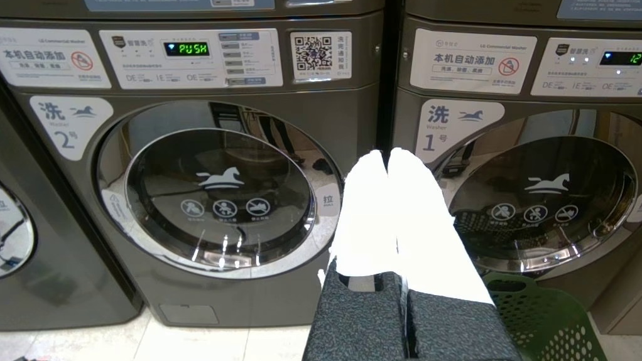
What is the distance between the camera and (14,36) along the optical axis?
67.8cm

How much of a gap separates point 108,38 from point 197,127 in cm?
20.4

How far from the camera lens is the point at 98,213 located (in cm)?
96.5

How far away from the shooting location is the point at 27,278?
3.740 feet

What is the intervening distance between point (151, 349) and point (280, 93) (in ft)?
3.16

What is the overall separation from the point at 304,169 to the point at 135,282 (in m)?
0.64

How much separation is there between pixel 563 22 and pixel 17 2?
0.82 metres

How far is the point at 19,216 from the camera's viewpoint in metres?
0.98

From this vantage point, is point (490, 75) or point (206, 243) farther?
point (206, 243)

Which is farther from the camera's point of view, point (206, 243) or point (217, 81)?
point (206, 243)

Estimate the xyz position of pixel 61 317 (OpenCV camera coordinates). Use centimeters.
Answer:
(-77.3, 41.0, 127.9)

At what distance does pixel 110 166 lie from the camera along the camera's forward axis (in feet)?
2.85

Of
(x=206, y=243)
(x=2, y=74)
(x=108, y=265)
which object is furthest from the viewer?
(x=108, y=265)

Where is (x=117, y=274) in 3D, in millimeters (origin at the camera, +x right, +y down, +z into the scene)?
(-573, 264, 1196)

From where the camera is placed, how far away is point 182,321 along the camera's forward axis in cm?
127.7

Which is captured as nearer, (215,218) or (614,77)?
(614,77)

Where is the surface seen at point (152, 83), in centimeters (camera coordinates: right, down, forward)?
(-28.6, -16.7, 72.0)

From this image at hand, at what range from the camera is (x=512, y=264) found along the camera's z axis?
98.8cm

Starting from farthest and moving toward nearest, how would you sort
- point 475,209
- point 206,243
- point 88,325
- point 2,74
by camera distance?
point 88,325
point 206,243
point 475,209
point 2,74

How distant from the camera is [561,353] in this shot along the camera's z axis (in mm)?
1036

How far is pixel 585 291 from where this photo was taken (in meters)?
1.08

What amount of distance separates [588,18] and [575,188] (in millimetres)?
400

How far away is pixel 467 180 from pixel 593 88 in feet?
0.93
